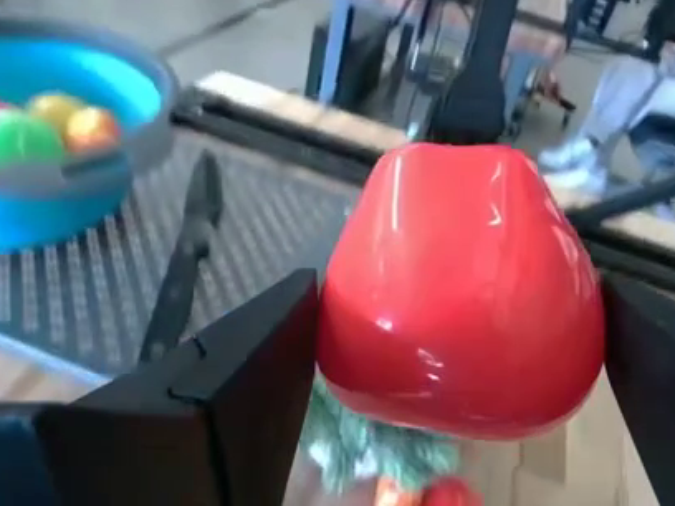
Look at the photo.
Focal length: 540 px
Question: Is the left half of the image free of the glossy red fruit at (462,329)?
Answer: yes

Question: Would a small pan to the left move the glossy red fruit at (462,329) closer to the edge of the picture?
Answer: yes

